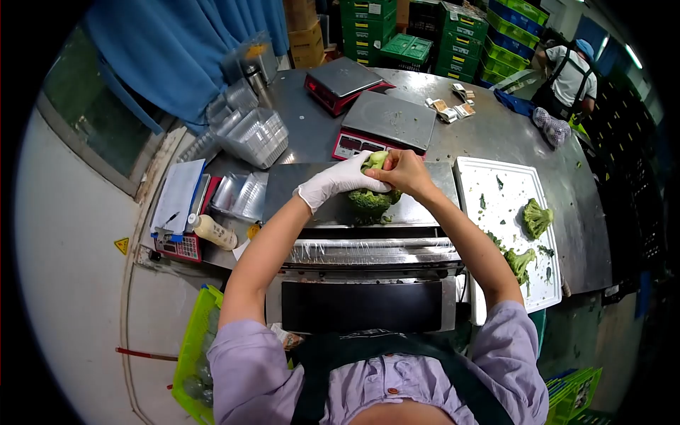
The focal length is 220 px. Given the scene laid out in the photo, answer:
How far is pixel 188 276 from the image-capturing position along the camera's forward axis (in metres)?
0.869

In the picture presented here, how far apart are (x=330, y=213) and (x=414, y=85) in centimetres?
82.2

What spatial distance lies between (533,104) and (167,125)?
1.952 metres

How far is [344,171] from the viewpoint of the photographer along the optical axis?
364 mm

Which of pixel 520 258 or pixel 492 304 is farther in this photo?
pixel 520 258

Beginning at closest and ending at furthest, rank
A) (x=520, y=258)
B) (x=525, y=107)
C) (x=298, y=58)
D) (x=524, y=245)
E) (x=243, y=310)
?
(x=243, y=310) → (x=520, y=258) → (x=524, y=245) → (x=525, y=107) → (x=298, y=58)

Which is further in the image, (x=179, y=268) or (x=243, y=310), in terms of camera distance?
(x=179, y=268)

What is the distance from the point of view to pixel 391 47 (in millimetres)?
1434

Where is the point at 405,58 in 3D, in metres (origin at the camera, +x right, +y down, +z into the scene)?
(0.483, -1.326, 1.417)

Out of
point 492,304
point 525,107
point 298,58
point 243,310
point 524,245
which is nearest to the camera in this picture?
point 243,310

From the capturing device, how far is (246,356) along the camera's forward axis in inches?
7.71

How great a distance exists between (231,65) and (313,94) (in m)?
0.486

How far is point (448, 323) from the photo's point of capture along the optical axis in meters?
0.446

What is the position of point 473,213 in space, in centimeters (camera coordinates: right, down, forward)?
(39.3, -1.2, 60.2)

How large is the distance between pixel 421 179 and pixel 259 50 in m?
1.018

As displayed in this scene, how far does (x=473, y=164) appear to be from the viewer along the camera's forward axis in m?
0.653

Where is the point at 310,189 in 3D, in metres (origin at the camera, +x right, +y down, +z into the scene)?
(-0.057, -0.044, 0.333)

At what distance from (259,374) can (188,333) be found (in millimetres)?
629

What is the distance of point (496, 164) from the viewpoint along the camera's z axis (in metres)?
0.663

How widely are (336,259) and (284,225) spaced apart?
17.6cm

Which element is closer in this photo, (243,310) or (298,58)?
(243,310)

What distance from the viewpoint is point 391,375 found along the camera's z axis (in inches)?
8.89

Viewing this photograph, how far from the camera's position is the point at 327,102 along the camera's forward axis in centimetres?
80.5
